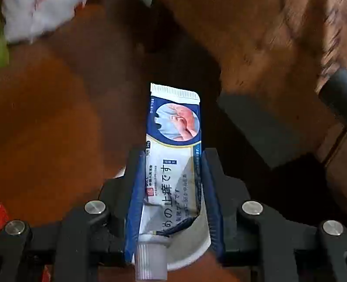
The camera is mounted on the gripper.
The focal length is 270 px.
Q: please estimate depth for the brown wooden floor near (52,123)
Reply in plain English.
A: Relative to the camera, the brown wooden floor near (52,123) sits at a depth of 602 mm.
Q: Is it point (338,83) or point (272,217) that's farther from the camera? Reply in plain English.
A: Of point (338,83) and point (272,217), the more distant from the viewpoint is point (338,83).
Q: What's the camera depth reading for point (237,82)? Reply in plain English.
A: The distance from the camera to point (237,82) is 341 mm.
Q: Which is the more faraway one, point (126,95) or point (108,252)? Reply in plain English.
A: Of point (126,95) and point (108,252), the more distant from the viewpoint is point (126,95).
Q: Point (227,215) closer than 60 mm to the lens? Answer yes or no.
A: No
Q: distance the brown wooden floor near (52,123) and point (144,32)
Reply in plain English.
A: A string stretched from the brown wooden floor near (52,123) to point (144,32) would measure 381 mm.
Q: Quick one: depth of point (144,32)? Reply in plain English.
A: Along the camera's viewing axis, point (144,32) is 746 mm out.
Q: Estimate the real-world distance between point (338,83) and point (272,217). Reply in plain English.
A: Point (338,83) and point (272,217) sit about 97 mm from each other.
